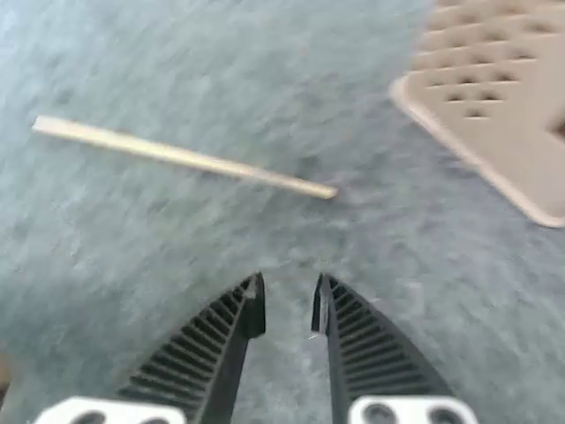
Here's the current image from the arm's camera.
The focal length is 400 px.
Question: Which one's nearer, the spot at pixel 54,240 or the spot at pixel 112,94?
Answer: spot at pixel 54,240

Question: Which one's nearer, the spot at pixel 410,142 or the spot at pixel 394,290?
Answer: spot at pixel 394,290

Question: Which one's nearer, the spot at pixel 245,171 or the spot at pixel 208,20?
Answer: spot at pixel 245,171

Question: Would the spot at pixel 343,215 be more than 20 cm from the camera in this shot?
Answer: Yep.

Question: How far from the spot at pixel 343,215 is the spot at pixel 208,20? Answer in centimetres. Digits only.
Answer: 17.6

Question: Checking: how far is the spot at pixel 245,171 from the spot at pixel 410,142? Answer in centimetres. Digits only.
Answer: 10.7

